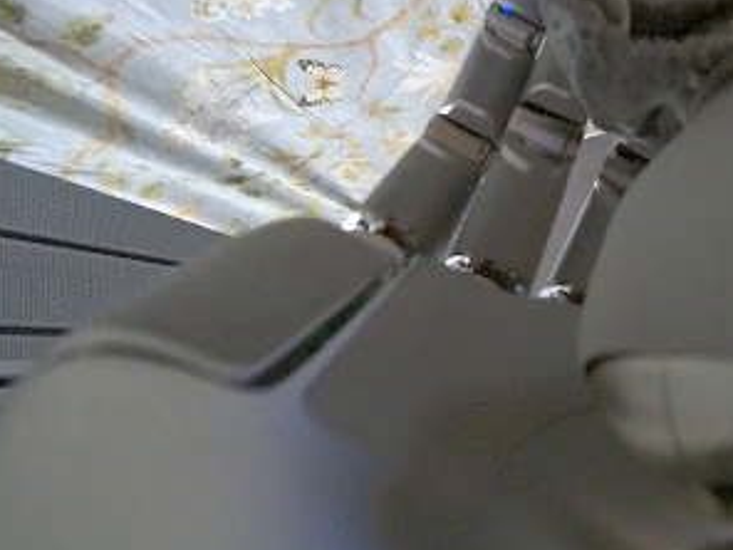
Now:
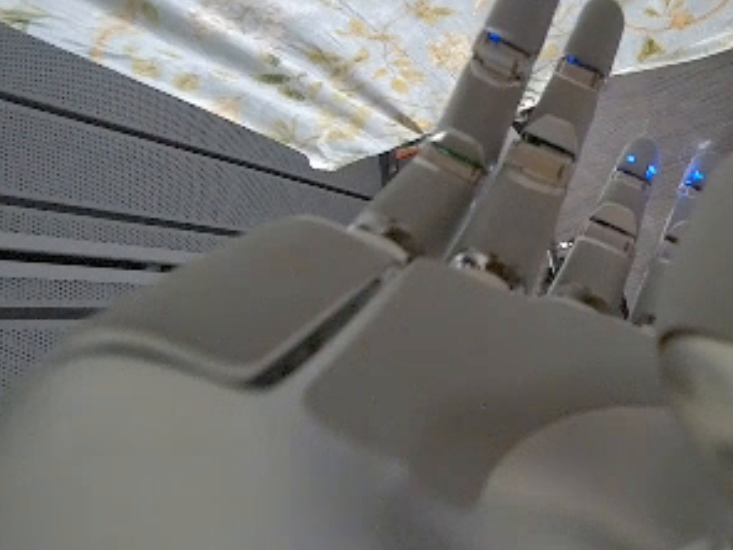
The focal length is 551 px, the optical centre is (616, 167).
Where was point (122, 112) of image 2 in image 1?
[42, 223]
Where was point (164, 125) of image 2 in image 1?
[87, 232]
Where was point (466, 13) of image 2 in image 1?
[414, 109]
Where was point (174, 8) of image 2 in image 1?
[149, 127]
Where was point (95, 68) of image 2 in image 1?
[13, 181]
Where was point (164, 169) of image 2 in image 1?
[88, 278]
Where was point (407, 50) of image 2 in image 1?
[360, 144]
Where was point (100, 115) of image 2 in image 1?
[18, 228]
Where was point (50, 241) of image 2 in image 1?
out of view
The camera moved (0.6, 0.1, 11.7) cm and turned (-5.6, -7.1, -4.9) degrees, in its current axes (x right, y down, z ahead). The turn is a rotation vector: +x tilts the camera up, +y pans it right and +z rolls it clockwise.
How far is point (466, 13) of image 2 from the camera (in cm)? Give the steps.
Match in image 1: (414, 109)
Lens distortion: small, but non-square pixels can throw off triangulation
Depth by eye ≈ 66.2 cm
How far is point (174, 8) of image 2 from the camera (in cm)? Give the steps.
Match in image 1: (149, 127)
Lens distortion: small, but non-square pixels can throw off triangulation
Depth by eye ≈ 53.9 cm
